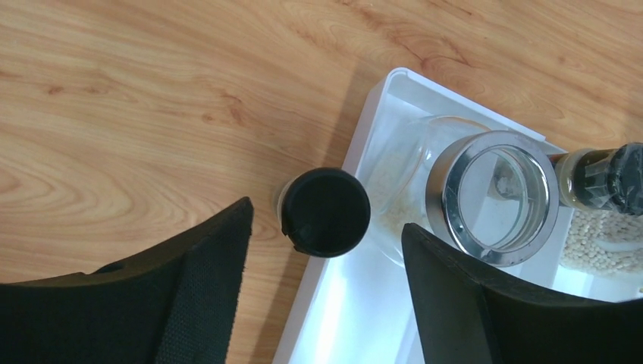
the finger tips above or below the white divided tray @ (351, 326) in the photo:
above
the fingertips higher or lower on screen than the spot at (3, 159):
lower
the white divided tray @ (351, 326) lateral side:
right
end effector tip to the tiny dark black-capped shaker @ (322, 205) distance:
1 centimetre
